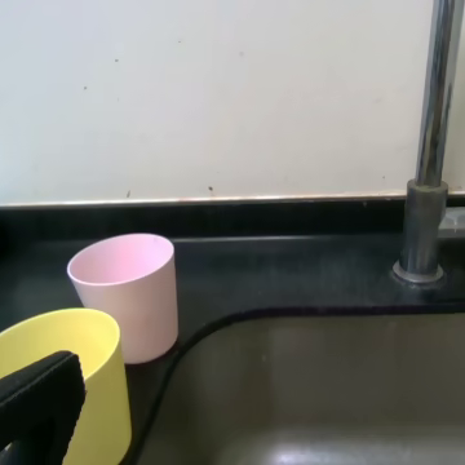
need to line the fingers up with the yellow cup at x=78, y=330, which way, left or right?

left

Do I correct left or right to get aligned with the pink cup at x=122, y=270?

left

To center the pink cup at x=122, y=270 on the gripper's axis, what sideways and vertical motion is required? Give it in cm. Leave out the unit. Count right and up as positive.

(-13.9, -11.0)

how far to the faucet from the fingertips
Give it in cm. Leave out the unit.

32.1

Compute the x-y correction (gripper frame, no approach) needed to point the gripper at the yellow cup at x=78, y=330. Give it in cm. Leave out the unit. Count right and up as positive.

(-13.1, -9.7)

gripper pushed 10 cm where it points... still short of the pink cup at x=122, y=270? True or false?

true

